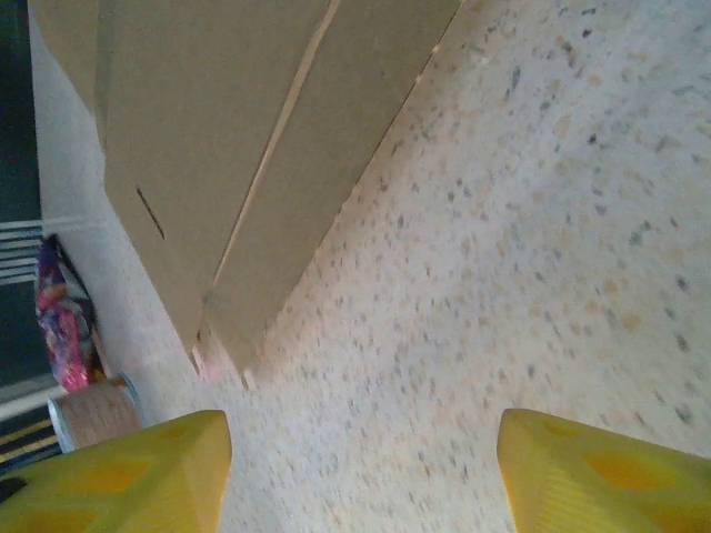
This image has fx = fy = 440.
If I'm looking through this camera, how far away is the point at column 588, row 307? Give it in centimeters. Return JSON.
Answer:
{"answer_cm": 10.4}
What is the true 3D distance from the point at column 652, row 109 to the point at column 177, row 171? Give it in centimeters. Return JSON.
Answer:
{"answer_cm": 18.7}
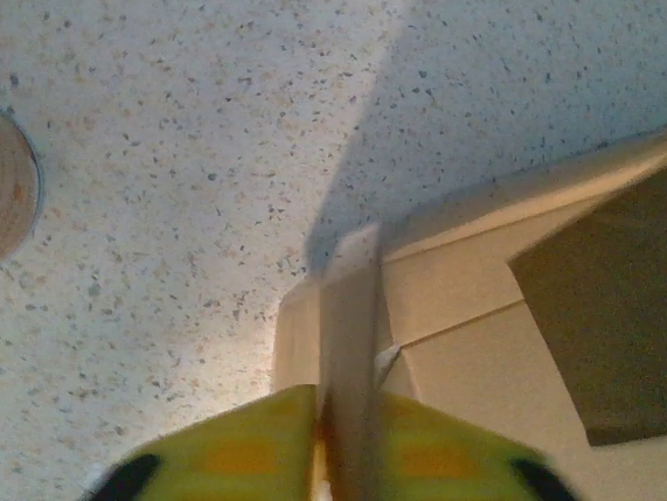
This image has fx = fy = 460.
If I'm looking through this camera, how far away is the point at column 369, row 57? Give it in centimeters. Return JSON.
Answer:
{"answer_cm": 20.7}
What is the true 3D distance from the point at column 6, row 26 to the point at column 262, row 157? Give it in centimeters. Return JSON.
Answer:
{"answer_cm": 10.6}
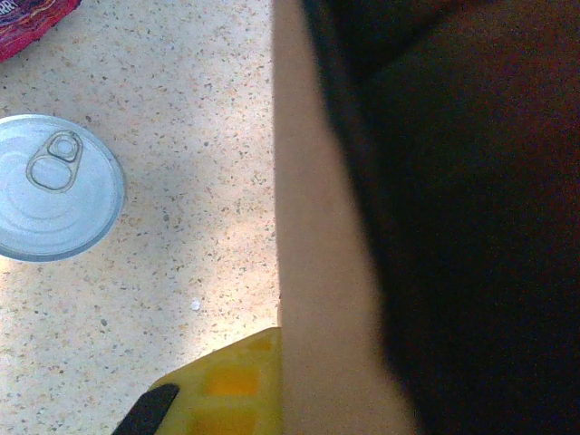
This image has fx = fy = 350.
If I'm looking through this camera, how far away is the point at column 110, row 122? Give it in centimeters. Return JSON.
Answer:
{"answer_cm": 24.1}
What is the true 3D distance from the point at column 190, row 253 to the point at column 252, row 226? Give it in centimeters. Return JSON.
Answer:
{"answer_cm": 5.3}
